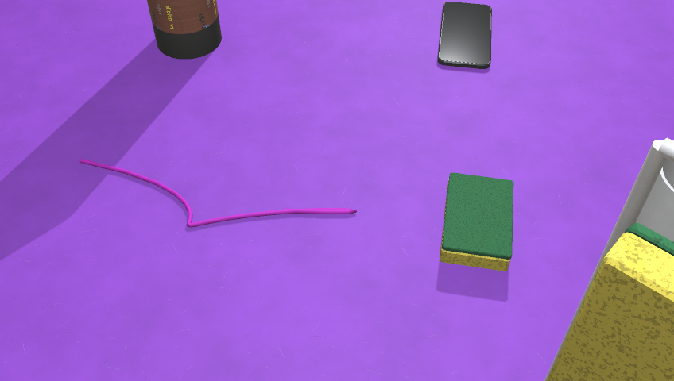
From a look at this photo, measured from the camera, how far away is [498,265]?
0.698 metres

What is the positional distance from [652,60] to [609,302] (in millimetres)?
749

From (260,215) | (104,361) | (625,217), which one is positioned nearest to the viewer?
(625,217)

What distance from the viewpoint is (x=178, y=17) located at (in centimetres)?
89.1

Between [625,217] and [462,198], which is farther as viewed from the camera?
[462,198]

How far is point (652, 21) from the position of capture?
1.001m

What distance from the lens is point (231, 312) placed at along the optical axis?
0.673 m

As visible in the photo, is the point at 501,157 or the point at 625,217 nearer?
the point at 625,217

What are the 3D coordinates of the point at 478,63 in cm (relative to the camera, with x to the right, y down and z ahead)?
(18.4, -16.5, 92.0)

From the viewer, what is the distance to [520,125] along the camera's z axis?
852mm

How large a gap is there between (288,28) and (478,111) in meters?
0.299

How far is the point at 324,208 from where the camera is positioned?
0.755 metres

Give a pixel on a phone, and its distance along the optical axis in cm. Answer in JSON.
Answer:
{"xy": [465, 35], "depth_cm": 96.2}

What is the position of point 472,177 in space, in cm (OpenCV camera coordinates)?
(14.5, -1.4, 75.7)

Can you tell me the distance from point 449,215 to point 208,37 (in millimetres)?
420

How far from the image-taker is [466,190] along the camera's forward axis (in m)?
0.744

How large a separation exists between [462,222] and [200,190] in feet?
0.941

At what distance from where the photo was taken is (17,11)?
3.326 feet
